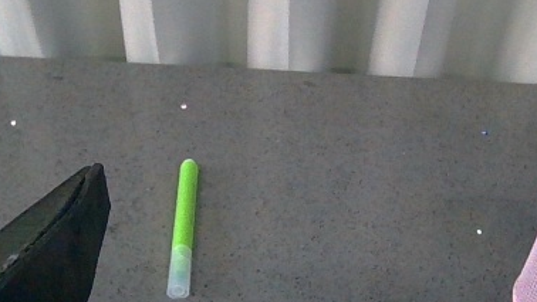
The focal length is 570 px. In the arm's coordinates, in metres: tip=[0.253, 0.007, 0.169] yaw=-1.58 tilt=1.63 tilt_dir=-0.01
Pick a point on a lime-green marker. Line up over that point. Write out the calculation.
Lime-green marker: pixel (183, 228)
Going straight down, the gripper lands: below the picture
Offset right in the picture ≈ -0.076 m
Offset up in the picture ≈ 0.257 m
Picture right, in the arm's axes = (cos(yaw), sin(yaw)) = (cos(-1.58), sin(-1.58)) = (-0.009, -1.000)
Picture up, in the arm's axes = (-sin(yaw), cos(yaw)) = (1.000, -0.009)
Move = offset right * picture right + offset up * picture up = -0.076 * (-0.009, -1.000) + 0.257 * (1.000, -0.009) = (0.258, 0.074) m
Goal = tip + move = (0.253, 0.007) + (0.258, 0.074) = (0.511, 0.081) m
Length of the move = sqrt(0.258^2 + 0.074^2) = 0.268 m
Lined up before moving (within 0.02 m)? 0.268 >= 0.02, so no
